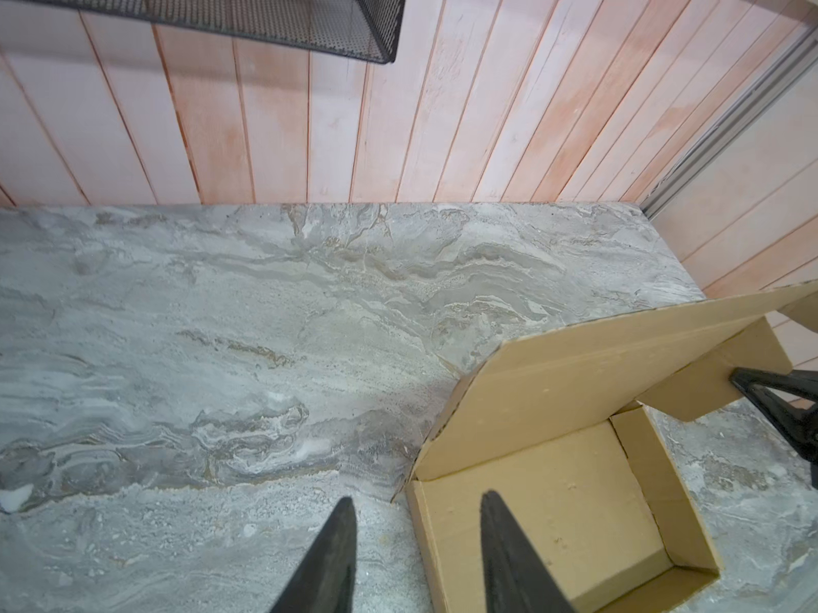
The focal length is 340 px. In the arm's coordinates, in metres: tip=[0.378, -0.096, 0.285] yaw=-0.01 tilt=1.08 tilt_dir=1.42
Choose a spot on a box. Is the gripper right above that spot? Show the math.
Box: pixel (627, 526)
Spot straight below the gripper: (337, 553)
Gap right in the picture ~ 0.318 m
Gap up in the picture ~ 0.021 m
Picture right, in the arm's axes = (cos(yaw), sin(yaw)) = (cos(-0.01), sin(-0.01)) = (1.000, -0.010)
Picture up, in the arm's axes = (-sin(yaw), cos(yaw)) = (0.010, 1.000)
Move = gap right * picture right + gap up * picture up = 0.318 * (1.000, -0.010) + 0.021 * (0.010, 1.000) = (0.318, 0.018) m
New position = tip + move = (0.378, -0.096) + (0.318, 0.018) = (0.696, -0.078) m
Length of the move = sqrt(0.318**2 + 0.018**2) = 0.319 m
Lined up (within 0.02 m)? 0.319 >= 0.02, so no
